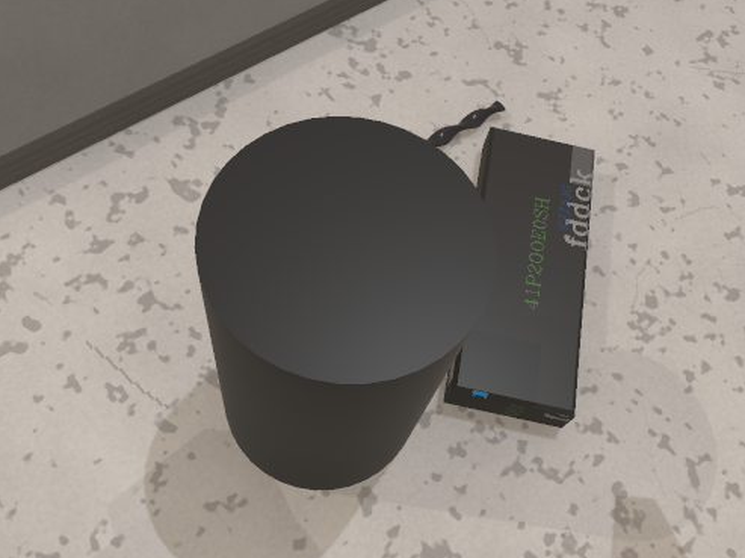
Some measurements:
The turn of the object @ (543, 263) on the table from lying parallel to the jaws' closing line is 80 degrees.
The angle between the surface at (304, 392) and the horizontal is 90 degrees.
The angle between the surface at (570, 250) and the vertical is 90 degrees.
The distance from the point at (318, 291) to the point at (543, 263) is 68 mm.
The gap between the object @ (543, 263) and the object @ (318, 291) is 4 mm.
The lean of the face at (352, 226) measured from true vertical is 90 degrees.
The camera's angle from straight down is 26 degrees.
